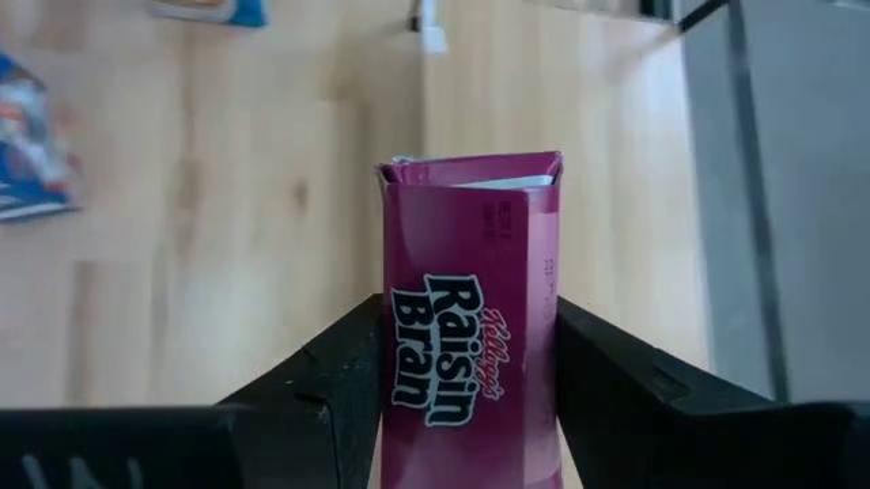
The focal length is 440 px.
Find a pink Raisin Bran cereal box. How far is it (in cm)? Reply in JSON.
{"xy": [469, 205], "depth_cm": 8.1}
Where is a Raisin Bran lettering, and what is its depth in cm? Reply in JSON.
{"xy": [439, 314], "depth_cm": 8.2}
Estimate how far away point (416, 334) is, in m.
0.084
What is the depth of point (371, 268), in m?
0.295
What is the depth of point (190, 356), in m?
0.264
